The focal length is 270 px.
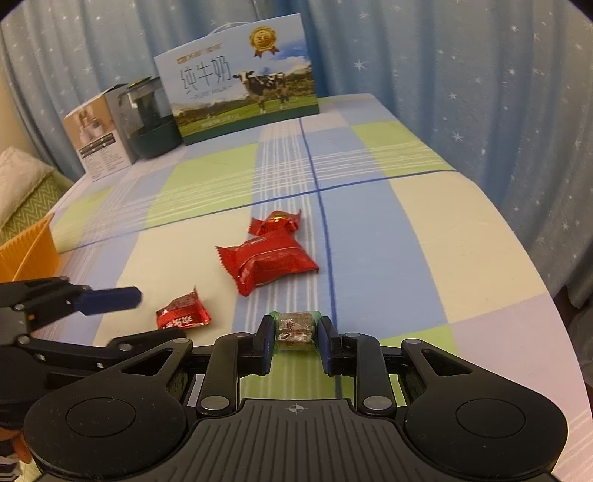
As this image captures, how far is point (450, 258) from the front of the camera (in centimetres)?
19.3

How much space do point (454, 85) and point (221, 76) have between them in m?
0.522

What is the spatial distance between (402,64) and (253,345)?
672 millimetres

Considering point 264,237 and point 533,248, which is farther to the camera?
point 533,248

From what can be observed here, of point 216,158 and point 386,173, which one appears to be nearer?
point 386,173

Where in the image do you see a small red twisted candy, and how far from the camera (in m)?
[276,223], 0.235 m

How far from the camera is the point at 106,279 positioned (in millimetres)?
258

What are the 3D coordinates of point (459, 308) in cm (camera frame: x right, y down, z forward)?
(11.2, 3.6, 16.4)

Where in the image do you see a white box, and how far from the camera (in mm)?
(100, 141), 456 mm

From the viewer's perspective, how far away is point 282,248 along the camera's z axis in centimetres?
20.3

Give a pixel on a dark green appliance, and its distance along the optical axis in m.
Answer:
(152,119), 0.451 m

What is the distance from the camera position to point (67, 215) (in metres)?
0.421

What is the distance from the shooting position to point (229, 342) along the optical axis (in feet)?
0.292

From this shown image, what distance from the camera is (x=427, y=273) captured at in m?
0.190

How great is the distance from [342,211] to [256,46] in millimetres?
355

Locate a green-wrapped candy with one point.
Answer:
[295, 331]

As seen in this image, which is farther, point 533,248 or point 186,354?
point 533,248

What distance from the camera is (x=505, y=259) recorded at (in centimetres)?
17.9

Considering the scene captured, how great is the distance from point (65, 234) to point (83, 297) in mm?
349

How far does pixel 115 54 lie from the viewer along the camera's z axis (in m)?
0.597

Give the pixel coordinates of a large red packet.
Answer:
(267, 261)

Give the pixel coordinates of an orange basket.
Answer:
(33, 248)

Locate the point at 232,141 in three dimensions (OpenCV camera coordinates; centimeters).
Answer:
(-10.8, -19.7, 44.1)
